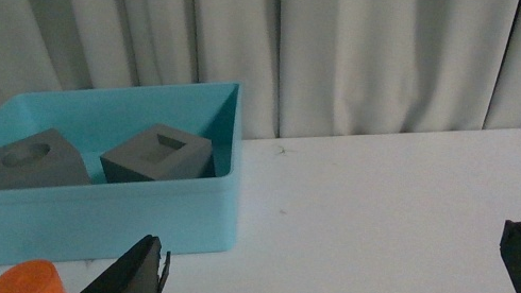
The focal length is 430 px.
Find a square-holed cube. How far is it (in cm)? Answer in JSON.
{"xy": [163, 152], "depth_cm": 49.4}
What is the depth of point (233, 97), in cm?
59.4
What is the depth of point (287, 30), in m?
0.549
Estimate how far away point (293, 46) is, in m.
0.563
